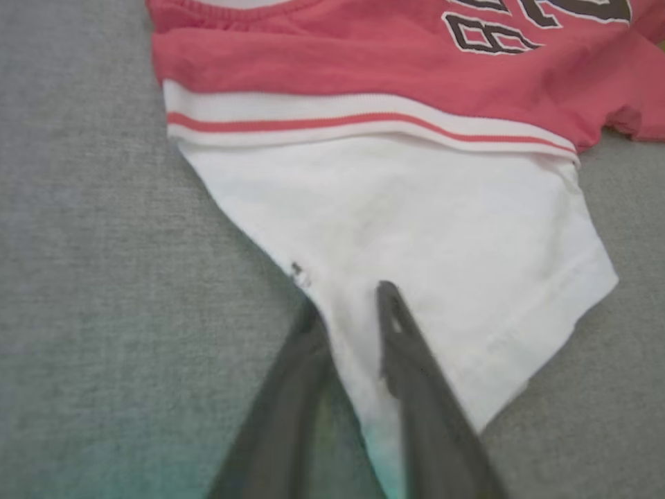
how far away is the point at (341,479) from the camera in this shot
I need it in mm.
82
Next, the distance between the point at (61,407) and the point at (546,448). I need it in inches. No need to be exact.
5
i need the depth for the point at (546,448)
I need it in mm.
105
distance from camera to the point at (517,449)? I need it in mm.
103
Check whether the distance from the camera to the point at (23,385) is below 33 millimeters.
no
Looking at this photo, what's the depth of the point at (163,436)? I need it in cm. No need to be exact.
8
